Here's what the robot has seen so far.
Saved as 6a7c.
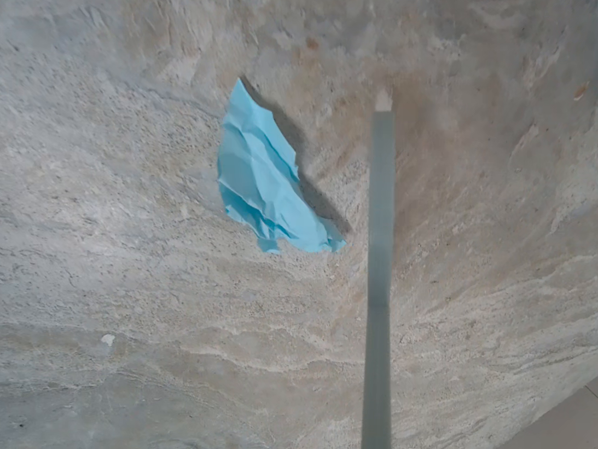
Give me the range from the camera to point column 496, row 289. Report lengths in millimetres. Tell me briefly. The camera is 264 mm from point column 496, row 289.
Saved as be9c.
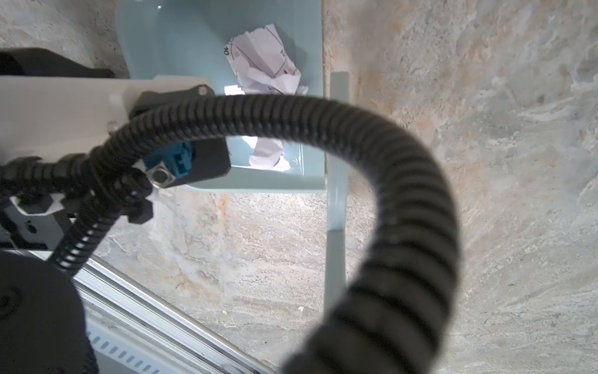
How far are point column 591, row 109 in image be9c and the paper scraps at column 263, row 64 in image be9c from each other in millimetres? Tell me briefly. Around 214 mm.
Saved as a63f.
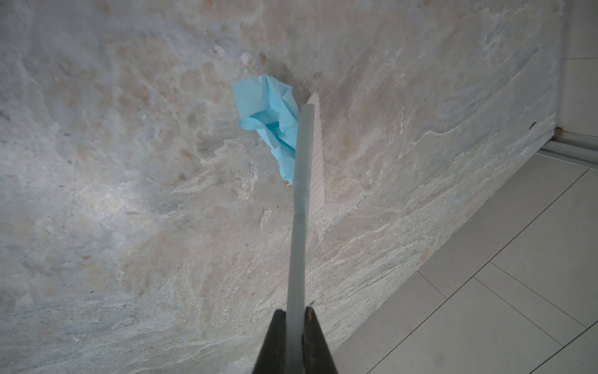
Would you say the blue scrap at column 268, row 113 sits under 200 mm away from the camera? yes
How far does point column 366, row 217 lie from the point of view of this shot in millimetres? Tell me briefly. Roughly 261 mm.
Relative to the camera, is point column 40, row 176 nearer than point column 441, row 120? yes
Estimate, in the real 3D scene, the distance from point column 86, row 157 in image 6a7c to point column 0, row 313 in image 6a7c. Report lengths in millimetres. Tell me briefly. About 83 mm.
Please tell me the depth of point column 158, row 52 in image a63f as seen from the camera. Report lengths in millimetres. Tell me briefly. Looks like 120 mm.
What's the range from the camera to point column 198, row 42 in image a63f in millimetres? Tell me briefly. Looks like 124 mm.
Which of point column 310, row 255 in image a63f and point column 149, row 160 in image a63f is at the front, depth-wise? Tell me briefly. Looks like point column 149, row 160 in image a63f.
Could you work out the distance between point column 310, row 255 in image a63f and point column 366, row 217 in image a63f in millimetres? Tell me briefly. I get 82 mm.
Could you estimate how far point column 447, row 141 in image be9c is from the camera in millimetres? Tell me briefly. The depth is 208 mm.
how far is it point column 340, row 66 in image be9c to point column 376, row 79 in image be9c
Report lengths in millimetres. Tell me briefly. Somewhere around 24 mm.
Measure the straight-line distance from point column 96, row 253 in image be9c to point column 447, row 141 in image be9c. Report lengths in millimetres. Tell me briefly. 323 mm
